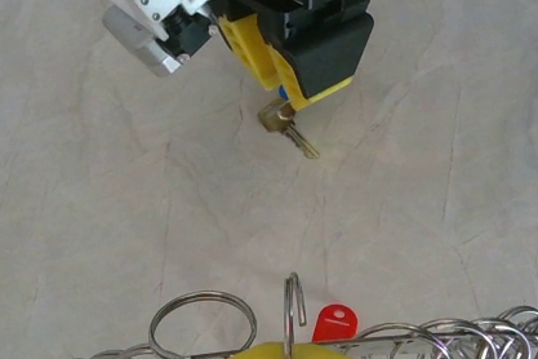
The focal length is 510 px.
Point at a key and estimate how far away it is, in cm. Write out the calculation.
Position in the image: (276, 116)
Edges: (269, 105), (310, 158)
Apparent size = sqrt((310 - 269)**2 + (158 - 105)**2) = 67 px
Actual size ~ 4.7 cm
Distance from the camera = focal length * actual size / apparent size = 510 * 4.7 / 67 = 35.8 cm
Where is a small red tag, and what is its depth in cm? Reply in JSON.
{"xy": [339, 314], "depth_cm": 28.3}
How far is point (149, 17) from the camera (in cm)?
21.1
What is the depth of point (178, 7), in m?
0.22
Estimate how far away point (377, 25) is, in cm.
37.1
